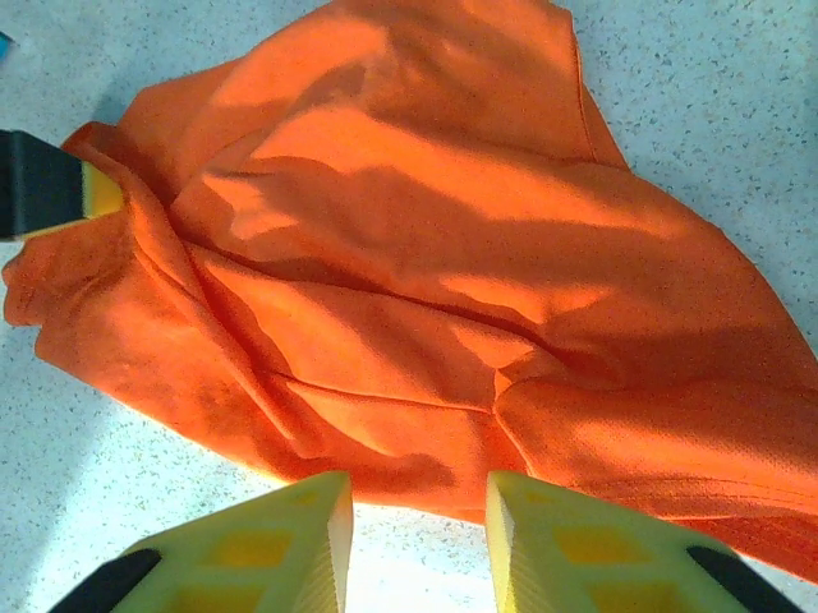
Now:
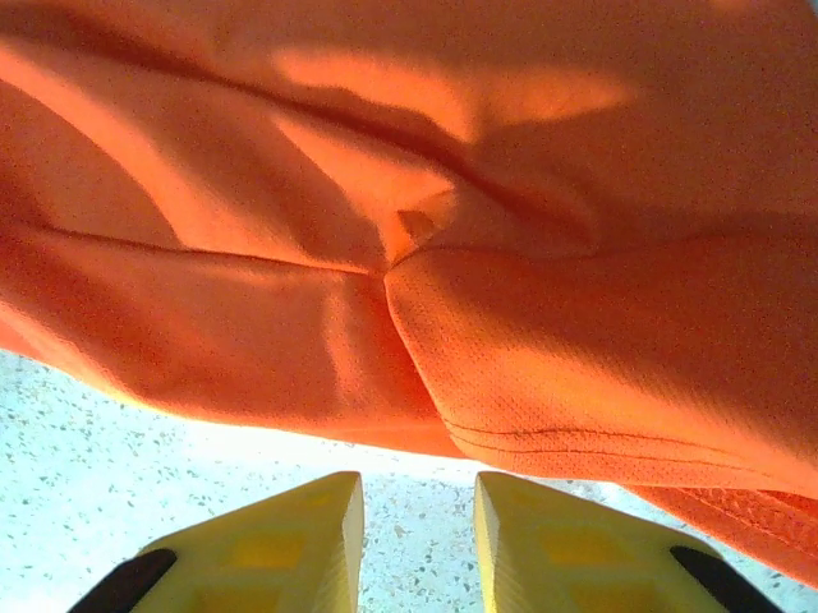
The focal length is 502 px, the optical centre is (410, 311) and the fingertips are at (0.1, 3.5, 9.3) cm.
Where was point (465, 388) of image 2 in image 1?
[553, 456]
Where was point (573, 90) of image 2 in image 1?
[597, 291]
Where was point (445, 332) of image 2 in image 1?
[536, 422]
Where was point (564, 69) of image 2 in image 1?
[591, 280]
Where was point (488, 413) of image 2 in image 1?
[570, 471]
